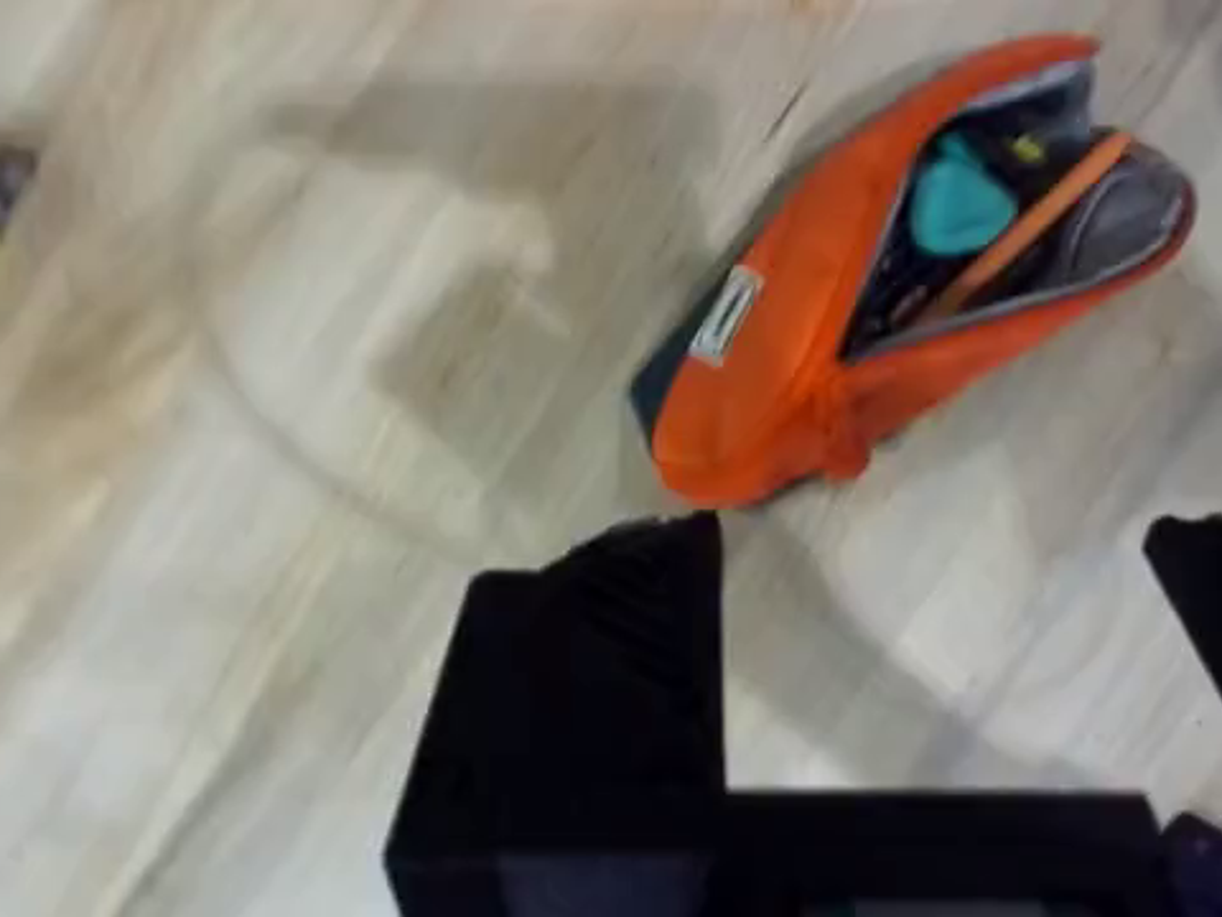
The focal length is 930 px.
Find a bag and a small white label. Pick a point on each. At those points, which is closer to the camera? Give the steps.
Bag: pixel (854, 319), depth: about 31.6 cm
Small white label: pixel (742, 289), depth: about 35.4 cm
Compare the depths: 31.6 < 35.4
Closer to the camera: bag
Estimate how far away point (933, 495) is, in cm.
43.0
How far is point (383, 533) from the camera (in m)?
0.386
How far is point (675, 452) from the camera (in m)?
0.360
